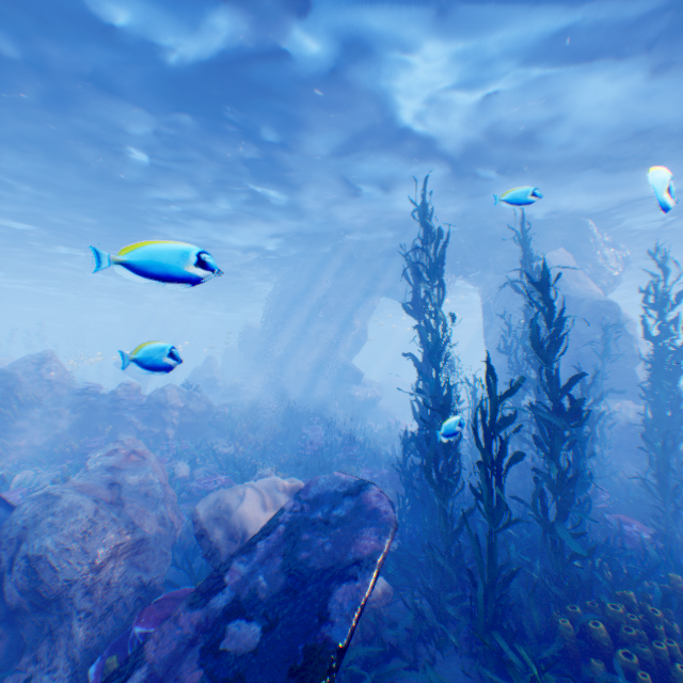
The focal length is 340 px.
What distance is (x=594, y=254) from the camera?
60.0ft

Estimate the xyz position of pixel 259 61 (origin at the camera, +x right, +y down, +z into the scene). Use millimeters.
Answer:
(-2275, -7806, 9516)

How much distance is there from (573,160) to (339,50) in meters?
10.2

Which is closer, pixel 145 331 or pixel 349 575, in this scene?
pixel 349 575

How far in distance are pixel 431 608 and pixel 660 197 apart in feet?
22.4

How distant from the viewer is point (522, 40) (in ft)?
28.5

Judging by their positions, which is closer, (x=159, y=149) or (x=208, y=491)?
(x=208, y=491)

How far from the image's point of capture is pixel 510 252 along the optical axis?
1883cm

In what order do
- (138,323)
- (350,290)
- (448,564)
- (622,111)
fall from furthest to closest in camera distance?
(138,323), (350,290), (622,111), (448,564)

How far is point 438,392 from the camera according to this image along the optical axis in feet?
24.5

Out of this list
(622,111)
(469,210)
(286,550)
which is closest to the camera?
(286,550)

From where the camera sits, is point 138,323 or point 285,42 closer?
point 285,42

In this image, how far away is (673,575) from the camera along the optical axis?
16.7 ft

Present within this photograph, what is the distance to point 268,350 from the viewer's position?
3061 centimetres

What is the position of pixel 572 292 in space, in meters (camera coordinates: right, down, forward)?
(10.09, -2.12, 14.91)

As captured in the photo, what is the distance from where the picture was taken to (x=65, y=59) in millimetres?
9617

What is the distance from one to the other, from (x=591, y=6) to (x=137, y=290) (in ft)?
144

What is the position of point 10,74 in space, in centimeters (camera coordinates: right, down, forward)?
(-987, -796, 1017)

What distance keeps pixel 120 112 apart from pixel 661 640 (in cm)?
1771

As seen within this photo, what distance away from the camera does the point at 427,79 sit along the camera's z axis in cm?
995

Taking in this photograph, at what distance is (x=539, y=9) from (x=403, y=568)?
42.5 feet

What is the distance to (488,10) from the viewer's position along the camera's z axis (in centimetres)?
801

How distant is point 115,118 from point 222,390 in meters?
18.9
